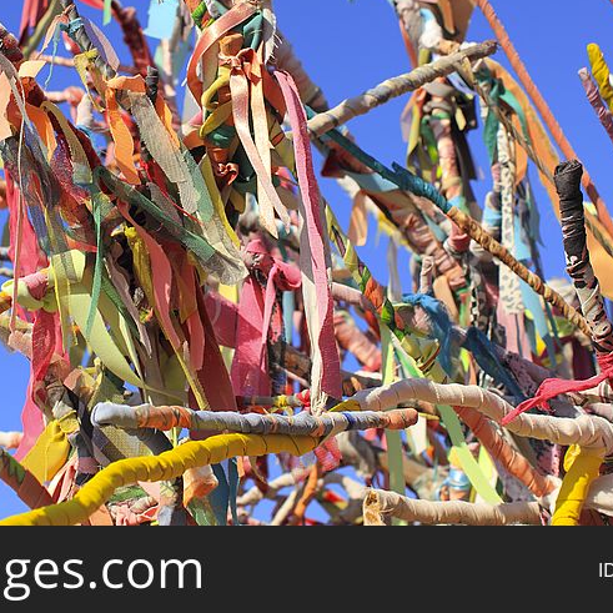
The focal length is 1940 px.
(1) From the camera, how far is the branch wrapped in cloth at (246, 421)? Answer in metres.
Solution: 2.08 m
